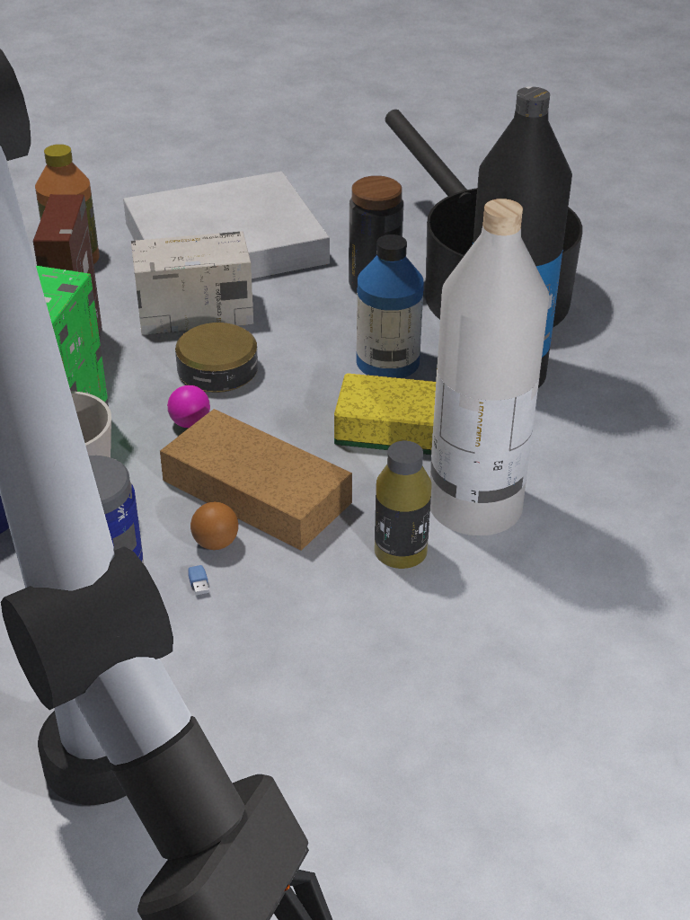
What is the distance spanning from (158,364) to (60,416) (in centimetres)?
71.3

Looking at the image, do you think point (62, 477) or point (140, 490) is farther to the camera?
point (140, 490)

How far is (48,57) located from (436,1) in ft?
2.13

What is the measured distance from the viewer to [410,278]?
132.4 cm

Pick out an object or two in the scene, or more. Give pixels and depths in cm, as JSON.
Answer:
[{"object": "ball", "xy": [214, 526], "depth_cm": 115.7}, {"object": "jar", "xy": [372, 219], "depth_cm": 143.6}]

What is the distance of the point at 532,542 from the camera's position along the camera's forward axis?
119.6 centimetres

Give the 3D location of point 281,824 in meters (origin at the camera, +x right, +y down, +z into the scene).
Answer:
(-0.036, 0.206, 0.748)

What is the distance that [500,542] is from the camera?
1.20 metres

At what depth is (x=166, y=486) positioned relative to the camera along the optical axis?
1.25 m

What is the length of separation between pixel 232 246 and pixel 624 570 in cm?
56.2

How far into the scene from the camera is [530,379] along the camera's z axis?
1.11 m

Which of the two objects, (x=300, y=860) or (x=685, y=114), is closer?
(x=300, y=860)

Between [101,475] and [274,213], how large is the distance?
1.995 ft

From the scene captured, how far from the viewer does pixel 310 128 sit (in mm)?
1832

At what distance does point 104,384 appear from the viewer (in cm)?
130.2

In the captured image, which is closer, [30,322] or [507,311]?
[30,322]

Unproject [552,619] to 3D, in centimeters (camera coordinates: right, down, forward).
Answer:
(17.6, 13.6, 112.4)

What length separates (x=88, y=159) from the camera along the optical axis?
1.76 metres
